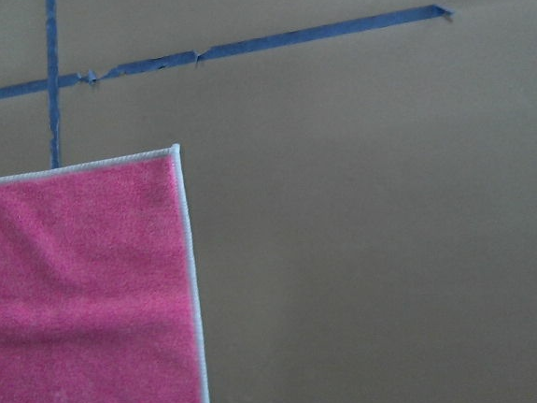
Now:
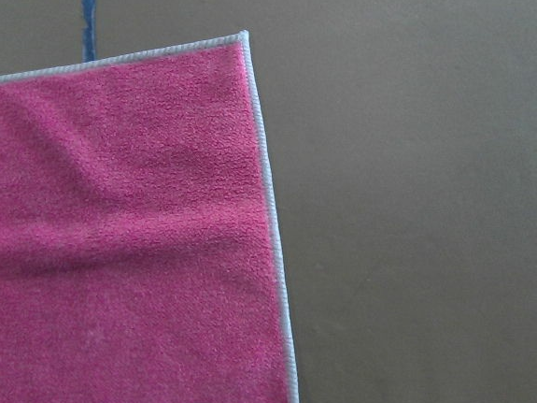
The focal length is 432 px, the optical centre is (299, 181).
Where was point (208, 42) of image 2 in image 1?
[146, 154]
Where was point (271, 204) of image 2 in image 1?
[194, 295]
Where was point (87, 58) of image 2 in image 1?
[53, 165]
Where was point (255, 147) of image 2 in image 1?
[182, 246]
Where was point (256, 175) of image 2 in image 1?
[182, 270]
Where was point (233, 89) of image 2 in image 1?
[164, 196]
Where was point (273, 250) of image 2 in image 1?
[195, 333]
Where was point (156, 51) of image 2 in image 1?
[105, 161]
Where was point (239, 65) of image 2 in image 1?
[170, 176]
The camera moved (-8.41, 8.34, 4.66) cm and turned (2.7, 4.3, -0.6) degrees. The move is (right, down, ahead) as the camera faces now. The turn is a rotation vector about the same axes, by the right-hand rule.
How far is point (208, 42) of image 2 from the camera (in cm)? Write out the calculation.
Match in image 1: (146, 154)
Lens distortion: small
Corrected for the turn = (146, 154) rotated by (-2.7, -4.3, 0.6) degrees = (109, 172)
Parallax in y = 172 − 42 = 130 px
Pixels from centre = 172 − 181 = -9 px
Depth = (focal length × move down − pixels from centre × move ahead) / parallax = (432 × 8.34 − (-9) × 4.66) / 130 = (3602.88 − (-41.94)) / 130 = 3644.82 / 130 = 28.0 cm
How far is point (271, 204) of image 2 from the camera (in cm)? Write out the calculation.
Match in image 1: (194, 295)
Lens distortion: small
Corrected for the turn = (194, 295) rotated by (-2.7, -4.3, 0.6) degrees = (156, 319)
Parallax in x = 156 − 271 = -115 px
Pixels from centre = 156 − 299 = -143 px
Depth = (focal length × move right − pixels from centre × move ahead) / parallax = (432 × (-8.41) − (-143) × 4.66) / (-115) = (-3633.12 − (-666.38)) / (-115) = -2966.74 / (-115) = 25.8 cm
